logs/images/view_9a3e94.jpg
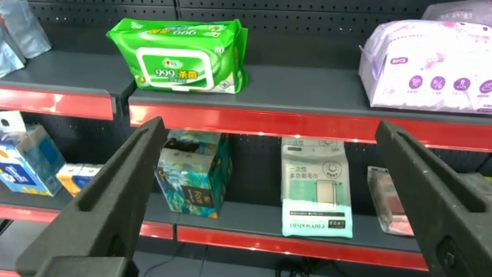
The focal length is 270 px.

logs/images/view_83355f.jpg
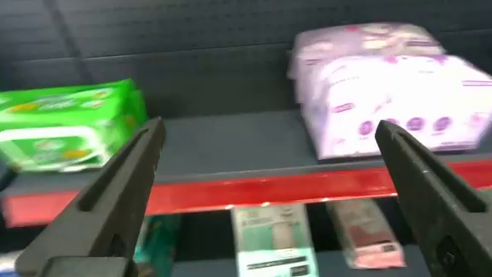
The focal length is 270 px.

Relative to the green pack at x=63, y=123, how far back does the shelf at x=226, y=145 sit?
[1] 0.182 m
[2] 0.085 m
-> 2
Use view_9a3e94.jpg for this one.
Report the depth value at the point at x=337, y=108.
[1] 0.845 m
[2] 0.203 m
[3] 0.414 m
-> 3
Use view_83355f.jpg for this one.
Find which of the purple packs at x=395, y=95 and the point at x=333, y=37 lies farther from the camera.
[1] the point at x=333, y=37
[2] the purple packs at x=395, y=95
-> 1
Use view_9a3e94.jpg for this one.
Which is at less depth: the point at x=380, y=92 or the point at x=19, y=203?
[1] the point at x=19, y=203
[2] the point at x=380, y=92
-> 2
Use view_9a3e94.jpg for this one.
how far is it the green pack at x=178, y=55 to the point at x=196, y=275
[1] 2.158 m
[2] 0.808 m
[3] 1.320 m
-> 2
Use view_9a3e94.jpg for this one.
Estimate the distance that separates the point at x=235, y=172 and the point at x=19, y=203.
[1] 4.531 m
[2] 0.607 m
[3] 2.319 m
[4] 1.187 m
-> 2
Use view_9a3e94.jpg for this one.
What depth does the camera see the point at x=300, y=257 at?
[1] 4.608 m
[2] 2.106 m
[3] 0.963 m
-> 3
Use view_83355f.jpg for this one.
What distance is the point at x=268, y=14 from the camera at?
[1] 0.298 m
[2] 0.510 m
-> 2
